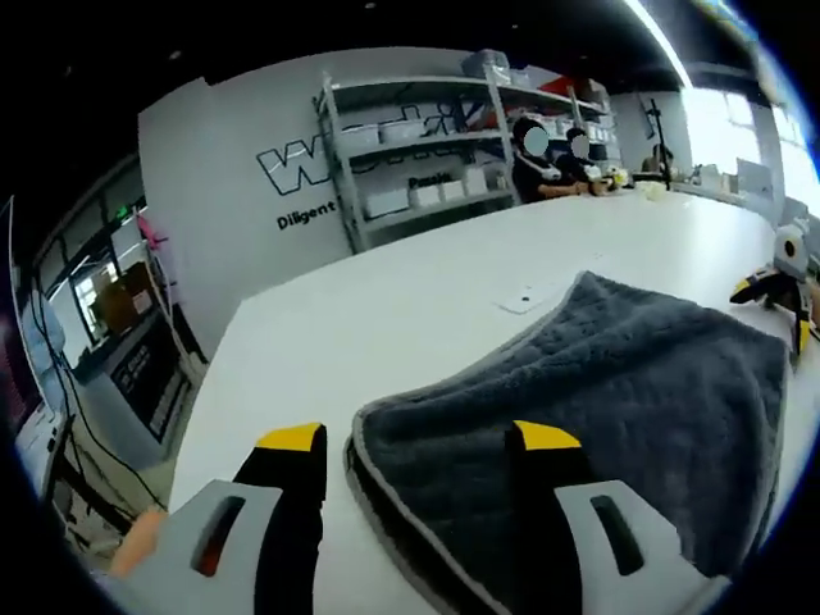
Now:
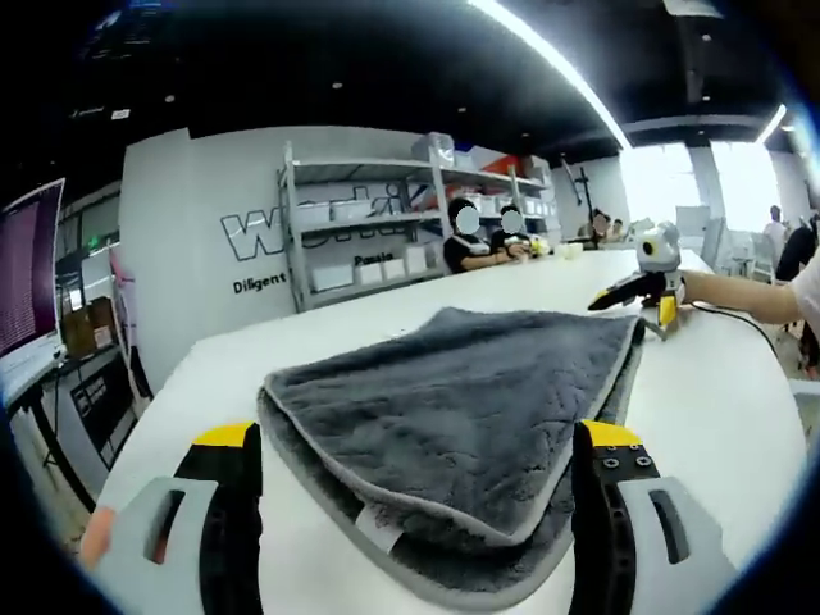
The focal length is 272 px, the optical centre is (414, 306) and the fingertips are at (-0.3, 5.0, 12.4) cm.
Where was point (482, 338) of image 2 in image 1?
[661, 352]
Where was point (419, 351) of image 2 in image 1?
[595, 375]
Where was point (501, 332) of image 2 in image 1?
[678, 341]
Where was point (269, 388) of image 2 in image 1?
[360, 443]
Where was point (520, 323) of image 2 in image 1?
[692, 326]
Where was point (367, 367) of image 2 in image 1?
[526, 408]
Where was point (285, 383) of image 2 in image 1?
[384, 436]
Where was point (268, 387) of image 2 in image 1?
[358, 440]
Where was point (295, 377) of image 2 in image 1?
[400, 424]
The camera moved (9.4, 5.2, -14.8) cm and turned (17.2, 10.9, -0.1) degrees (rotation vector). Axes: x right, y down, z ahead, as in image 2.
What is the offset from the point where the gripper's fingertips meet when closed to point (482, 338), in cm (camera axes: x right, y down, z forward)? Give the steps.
Match in image 1: (661, 352)
Lens distortion: too large to triangulate
Depth by eye ≈ 32.1 cm
Right of the camera ≈ 8.2 cm
Down from the camera ≈ 3.9 cm
Offset = (right, down, depth) − fingertips = (8.2, 3.9, 32.1) − (-0.3, 5.0, 12.4) = (8.5, -1.1, 19.7) cm
Between the fingers? no
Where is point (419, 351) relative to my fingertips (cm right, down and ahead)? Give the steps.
Match in image 1: (595, 375)
Lens distortion: too large to triangulate
Depth by eye ≈ 31.2 cm
Right of the camera = (x − centre x) × depth ÷ focal length = (419 − 414) × 31.2 ÷ 272 = 0.6 cm
Down from the camera = (y − centre y) × depth ÷ focal length = (351 − 306) × 31.2 ÷ 272 = 5.2 cm
Offset = (right, down, depth) − fingertips = (0.6, 5.2, 31.2) − (-0.3, 5.0, 12.4) = (0.9, 0.2, 18.8) cm
Between the fingers? no
